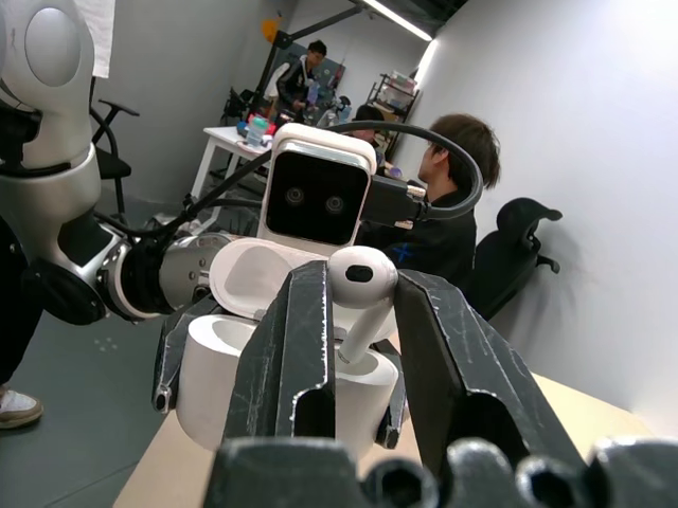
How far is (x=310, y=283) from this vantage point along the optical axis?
0.270ft

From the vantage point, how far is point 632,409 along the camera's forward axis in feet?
2.63

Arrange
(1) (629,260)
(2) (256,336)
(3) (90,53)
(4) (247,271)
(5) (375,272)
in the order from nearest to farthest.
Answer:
(2) (256,336), (5) (375,272), (4) (247,271), (3) (90,53), (1) (629,260)

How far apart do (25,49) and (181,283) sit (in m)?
0.15

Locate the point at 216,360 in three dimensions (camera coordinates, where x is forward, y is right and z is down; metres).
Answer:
(0.097, -0.027, 0.025)

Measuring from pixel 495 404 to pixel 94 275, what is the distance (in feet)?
1.02

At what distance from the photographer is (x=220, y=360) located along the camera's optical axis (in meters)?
0.10

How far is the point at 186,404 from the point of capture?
0.10 metres

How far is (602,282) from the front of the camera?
1.01m

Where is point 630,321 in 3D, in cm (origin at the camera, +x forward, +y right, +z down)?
(88.6, 63.3, 14.5)

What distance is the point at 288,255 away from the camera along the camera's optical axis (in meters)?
0.13

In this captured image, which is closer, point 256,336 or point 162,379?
point 256,336

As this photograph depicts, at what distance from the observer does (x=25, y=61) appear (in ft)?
0.67

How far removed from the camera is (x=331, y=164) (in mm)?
169

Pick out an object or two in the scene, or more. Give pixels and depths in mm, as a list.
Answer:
- earbuds (360, 282): 99 mm

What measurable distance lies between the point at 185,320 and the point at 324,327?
0.271ft

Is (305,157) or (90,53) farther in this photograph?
(90,53)

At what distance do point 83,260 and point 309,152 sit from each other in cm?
21.7
